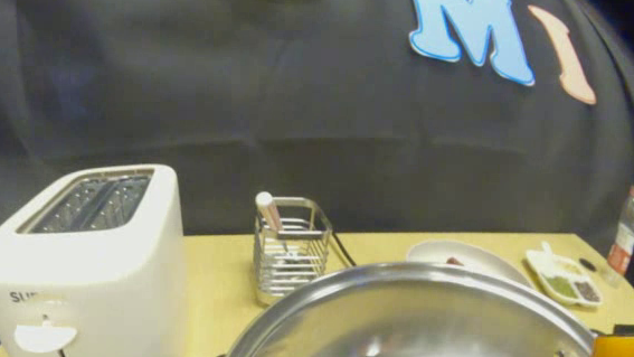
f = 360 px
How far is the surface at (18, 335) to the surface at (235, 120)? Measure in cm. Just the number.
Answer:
45.1
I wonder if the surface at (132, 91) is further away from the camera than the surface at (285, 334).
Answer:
yes
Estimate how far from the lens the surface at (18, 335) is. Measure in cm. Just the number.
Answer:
11.4
